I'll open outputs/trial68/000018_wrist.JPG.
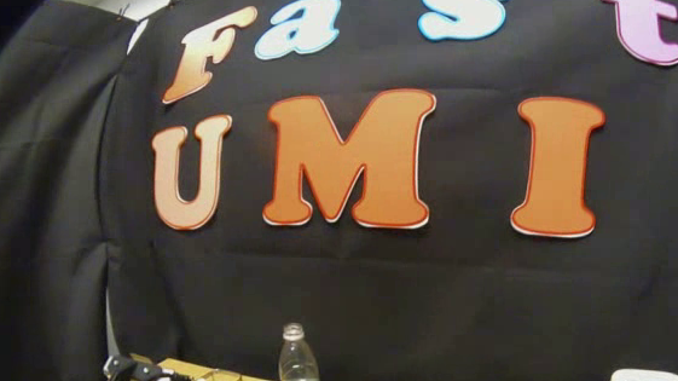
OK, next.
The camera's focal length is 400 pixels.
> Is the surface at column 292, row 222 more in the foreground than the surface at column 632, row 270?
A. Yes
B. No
B
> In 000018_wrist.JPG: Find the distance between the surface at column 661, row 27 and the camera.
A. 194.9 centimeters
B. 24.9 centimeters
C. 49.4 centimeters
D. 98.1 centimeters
C
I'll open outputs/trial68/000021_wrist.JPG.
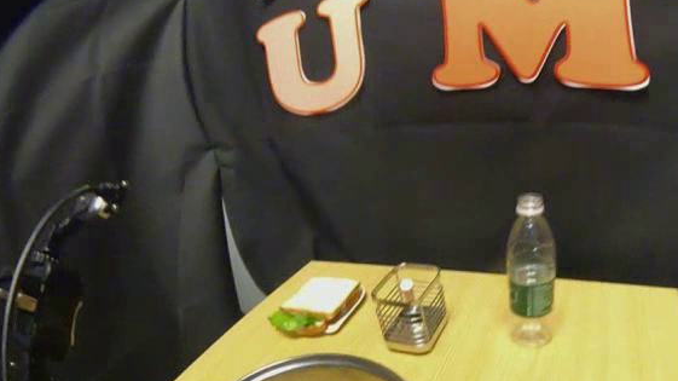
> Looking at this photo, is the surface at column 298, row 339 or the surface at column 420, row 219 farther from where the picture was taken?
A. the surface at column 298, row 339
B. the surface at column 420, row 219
B
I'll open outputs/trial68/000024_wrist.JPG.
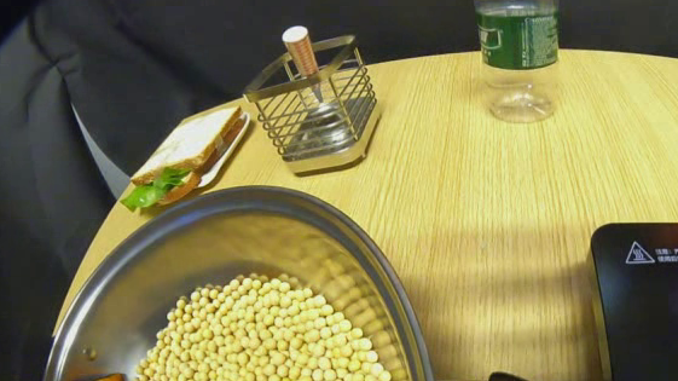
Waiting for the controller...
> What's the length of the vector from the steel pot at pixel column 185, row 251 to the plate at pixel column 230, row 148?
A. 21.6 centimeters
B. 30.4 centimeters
A
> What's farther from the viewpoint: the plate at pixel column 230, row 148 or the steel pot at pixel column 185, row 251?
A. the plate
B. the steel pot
A
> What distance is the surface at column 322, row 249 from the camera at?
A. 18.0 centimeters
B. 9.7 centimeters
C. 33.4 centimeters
A
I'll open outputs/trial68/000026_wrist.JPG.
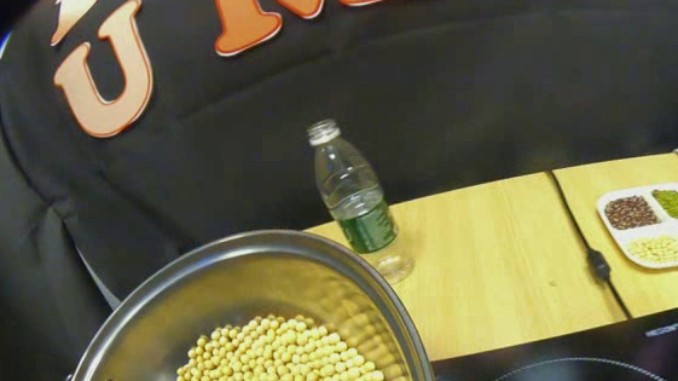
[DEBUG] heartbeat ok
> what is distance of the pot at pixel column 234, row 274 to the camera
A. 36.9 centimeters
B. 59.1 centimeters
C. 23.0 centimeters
C
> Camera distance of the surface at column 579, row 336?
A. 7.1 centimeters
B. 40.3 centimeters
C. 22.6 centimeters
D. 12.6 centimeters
C
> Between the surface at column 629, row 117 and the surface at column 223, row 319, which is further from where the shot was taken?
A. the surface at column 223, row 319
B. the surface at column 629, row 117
B
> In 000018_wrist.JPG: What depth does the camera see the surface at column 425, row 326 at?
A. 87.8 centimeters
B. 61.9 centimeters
B
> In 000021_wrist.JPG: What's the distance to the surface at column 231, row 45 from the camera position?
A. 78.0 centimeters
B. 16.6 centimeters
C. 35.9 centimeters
A
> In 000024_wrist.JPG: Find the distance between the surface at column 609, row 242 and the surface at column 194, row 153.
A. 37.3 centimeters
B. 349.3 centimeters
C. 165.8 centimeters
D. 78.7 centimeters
A
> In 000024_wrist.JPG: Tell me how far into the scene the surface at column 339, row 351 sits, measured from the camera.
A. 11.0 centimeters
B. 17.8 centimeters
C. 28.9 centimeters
B
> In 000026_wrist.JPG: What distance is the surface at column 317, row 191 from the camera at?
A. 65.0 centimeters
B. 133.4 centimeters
A
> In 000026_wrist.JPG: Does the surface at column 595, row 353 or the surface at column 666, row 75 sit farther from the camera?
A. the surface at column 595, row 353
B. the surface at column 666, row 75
B
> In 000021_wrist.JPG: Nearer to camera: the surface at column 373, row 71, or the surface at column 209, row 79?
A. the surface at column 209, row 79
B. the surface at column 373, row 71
B
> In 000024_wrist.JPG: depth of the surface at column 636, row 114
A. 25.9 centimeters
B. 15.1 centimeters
A
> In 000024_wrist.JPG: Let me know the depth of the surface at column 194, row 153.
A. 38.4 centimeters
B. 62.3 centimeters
A
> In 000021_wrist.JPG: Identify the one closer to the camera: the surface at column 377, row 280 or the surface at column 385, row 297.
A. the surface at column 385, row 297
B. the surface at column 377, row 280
A
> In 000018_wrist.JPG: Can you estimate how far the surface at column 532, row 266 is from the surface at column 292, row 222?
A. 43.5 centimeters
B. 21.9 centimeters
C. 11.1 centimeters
A
